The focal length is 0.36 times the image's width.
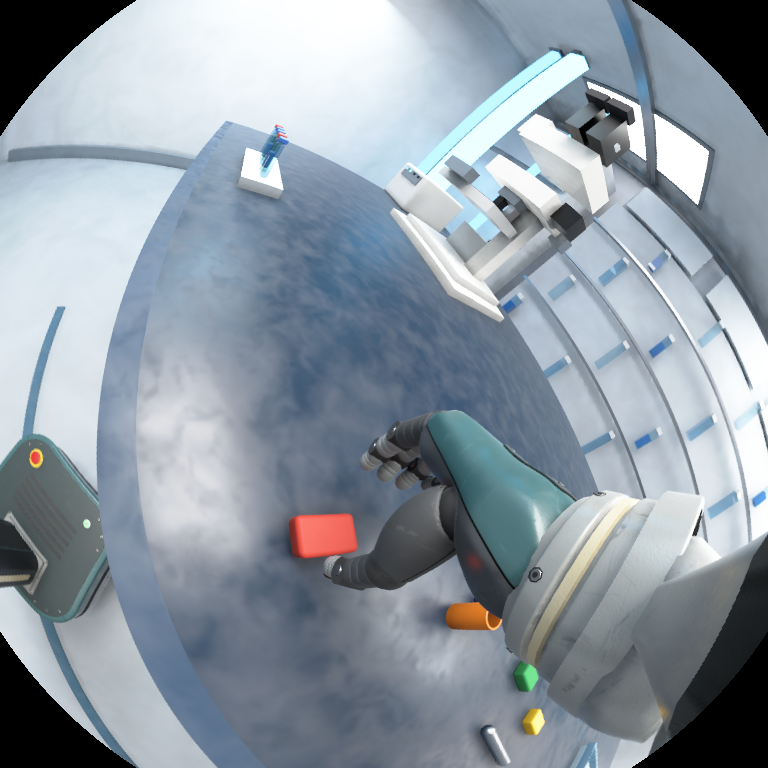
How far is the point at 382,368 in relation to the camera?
37.9cm

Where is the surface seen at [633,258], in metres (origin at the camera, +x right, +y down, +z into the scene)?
(2.011, -1.011, 1.400)

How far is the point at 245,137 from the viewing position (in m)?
0.615

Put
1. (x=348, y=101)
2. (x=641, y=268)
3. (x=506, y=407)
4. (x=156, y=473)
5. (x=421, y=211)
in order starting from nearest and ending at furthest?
(x=156, y=473) → (x=506, y=407) → (x=421, y=211) → (x=641, y=268) → (x=348, y=101)

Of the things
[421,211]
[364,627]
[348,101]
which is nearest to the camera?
[364,627]

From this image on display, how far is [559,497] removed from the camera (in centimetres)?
6.6

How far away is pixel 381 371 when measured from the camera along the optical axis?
374mm

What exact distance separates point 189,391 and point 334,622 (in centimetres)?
22.7

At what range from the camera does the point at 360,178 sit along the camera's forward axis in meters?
1.122

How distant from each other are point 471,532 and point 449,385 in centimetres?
41.7

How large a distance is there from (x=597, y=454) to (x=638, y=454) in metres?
0.378

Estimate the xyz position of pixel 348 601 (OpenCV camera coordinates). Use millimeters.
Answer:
(-30, 183, 180)

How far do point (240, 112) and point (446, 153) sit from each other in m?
1.857

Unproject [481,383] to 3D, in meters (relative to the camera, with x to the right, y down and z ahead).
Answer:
(0.213, -0.001, 0.576)

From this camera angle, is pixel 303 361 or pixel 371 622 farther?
pixel 303 361

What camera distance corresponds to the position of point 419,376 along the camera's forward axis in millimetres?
428

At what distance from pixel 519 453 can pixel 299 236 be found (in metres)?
0.615

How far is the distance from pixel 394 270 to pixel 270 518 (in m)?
0.580

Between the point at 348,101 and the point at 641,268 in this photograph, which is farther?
the point at 348,101

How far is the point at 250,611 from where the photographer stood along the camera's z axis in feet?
0.433

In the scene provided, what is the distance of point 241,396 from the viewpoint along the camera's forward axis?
0.226m

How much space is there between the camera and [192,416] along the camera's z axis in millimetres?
186

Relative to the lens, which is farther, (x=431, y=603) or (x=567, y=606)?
(x=431, y=603)
